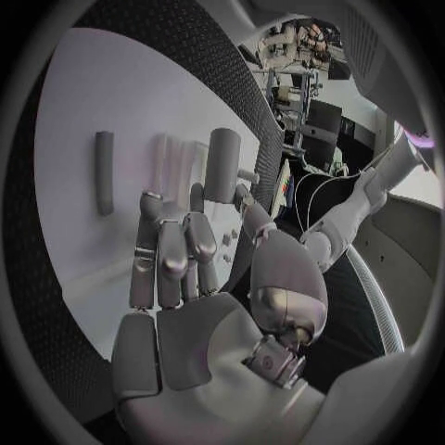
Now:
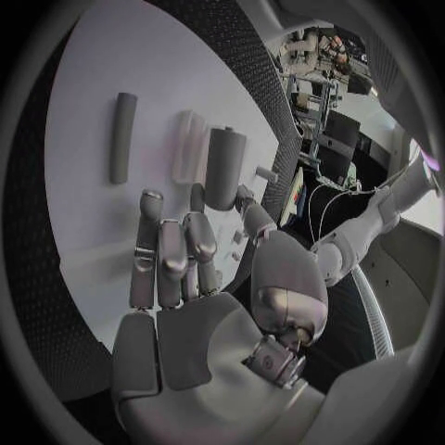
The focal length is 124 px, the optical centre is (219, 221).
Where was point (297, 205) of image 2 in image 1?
[286, 196]
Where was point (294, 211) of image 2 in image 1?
[284, 203]
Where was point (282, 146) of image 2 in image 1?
[264, 144]
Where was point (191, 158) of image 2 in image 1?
[171, 177]
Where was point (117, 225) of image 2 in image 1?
[109, 250]
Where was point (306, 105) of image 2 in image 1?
[287, 97]
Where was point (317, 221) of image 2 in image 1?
[305, 210]
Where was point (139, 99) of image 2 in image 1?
[116, 134]
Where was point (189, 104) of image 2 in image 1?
[164, 125]
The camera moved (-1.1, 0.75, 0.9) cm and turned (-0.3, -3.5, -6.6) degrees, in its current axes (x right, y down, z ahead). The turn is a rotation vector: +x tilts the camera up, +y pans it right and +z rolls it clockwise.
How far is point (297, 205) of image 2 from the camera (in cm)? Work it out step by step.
Match in image 1: (286, 196)
Lens distortion: too large to triangulate
Depth: about 130.3 cm
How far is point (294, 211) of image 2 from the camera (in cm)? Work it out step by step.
Match in image 1: (284, 203)
Lens distortion: too large to triangulate
Depth: about 128.0 cm
